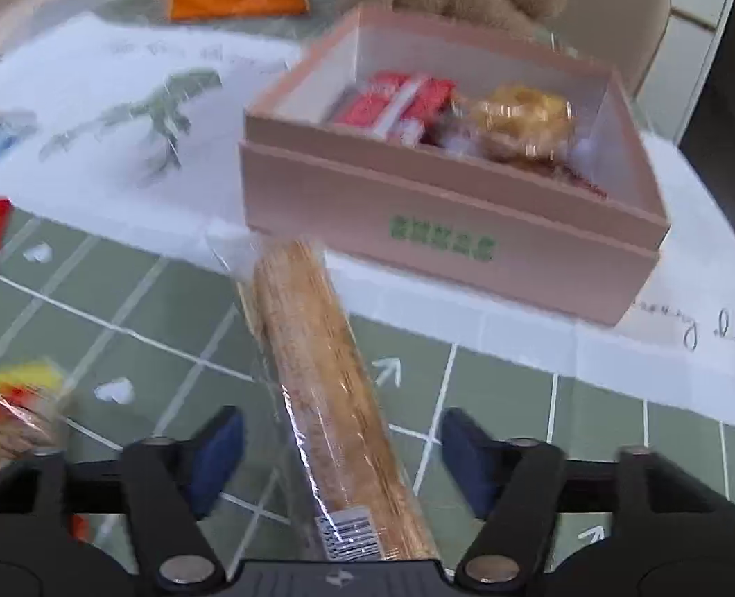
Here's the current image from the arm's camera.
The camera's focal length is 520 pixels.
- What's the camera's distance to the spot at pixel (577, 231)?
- Roughly 21.0 cm
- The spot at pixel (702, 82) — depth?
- Roughly 108.7 cm
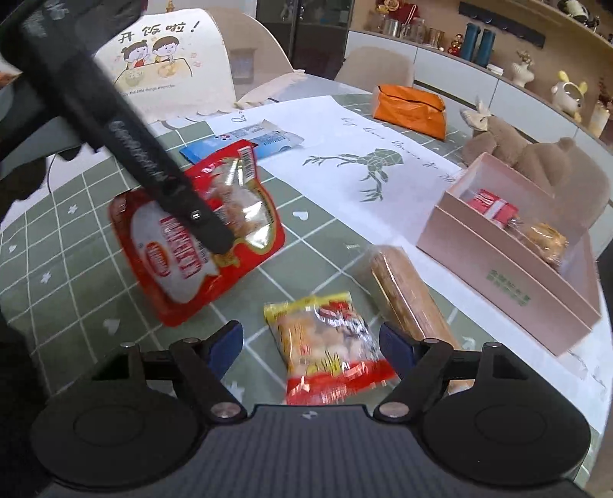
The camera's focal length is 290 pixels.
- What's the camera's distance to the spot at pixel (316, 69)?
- Roughly 148.5 cm
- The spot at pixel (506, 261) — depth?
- Roughly 20.4 cm
